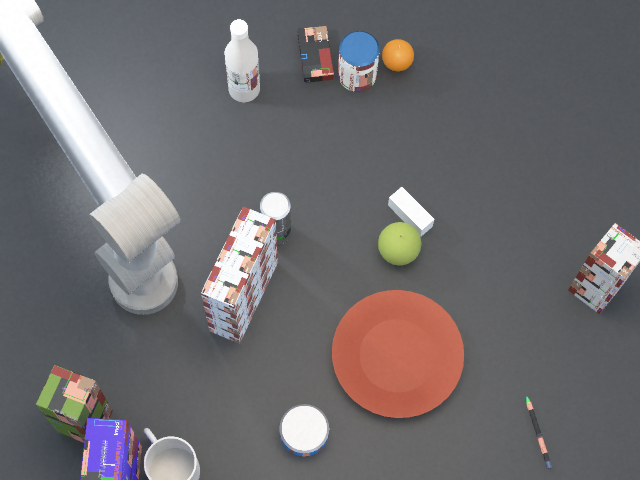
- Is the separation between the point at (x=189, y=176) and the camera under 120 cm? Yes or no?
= no
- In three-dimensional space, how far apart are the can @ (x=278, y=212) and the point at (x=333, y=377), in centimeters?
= 31
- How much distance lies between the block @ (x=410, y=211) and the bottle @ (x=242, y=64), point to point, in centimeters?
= 40
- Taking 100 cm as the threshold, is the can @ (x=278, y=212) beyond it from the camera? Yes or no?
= yes
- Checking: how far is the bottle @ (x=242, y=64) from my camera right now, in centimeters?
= 235
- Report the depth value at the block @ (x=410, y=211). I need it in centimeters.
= 237
